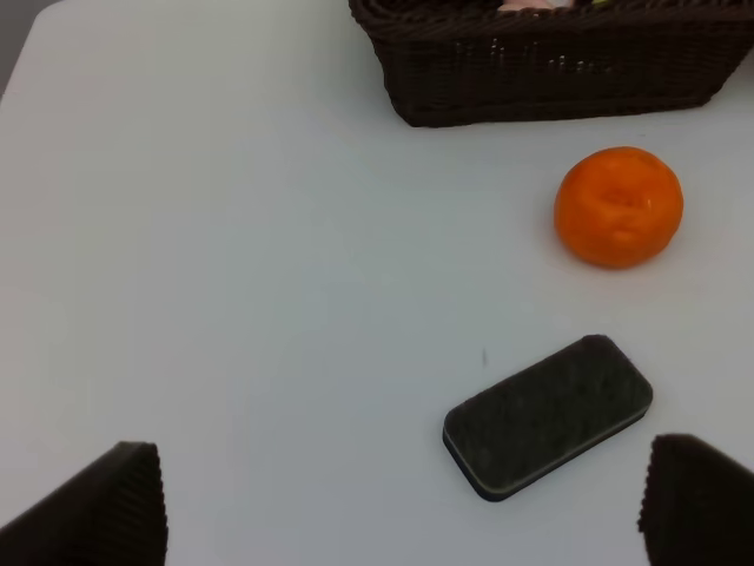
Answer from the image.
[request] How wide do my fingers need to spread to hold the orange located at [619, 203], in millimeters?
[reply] Around 73 mm
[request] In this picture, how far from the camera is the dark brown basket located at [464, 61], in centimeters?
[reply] Around 46.4 cm
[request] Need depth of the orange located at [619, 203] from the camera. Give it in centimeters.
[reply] Around 42.2 cm
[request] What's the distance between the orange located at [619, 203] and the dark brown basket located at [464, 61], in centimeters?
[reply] Around 13.6 cm
